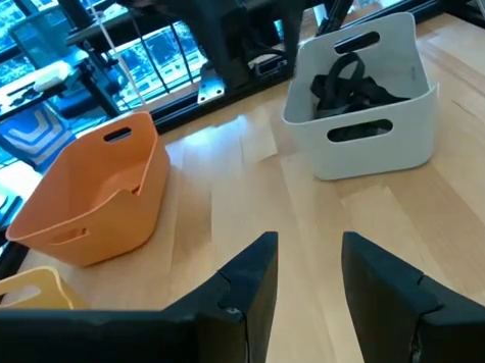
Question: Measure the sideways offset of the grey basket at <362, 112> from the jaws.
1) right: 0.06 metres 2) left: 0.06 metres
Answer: 1

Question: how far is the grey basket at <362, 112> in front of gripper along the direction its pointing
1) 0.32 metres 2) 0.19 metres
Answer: 2

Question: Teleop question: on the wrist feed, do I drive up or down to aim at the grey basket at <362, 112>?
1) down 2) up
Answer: 2

